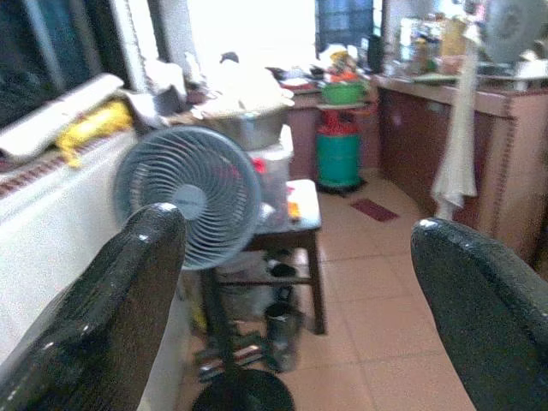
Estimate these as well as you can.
Comparing the surface at x=169, y=152 and the surface at x=183, y=120, the more distant object is the surface at x=183, y=120.
Measured from the camera, the closer of the surface at x=94, y=80 and the surface at x=473, y=396 is the surface at x=473, y=396.
In the real scene, the surface at x=183, y=120 and the surface at x=473, y=396 are separated by 39 in, point to point.
The distance from the camera to the surface at x=288, y=288 is 44 in.
The distance from the camera to the surface at x=506, y=101 exceeds that to the surface at x=534, y=338 by 43 in.
As the crow flies, the surface at x=288, y=288 to the surface at x=506, y=101 is 37 in.
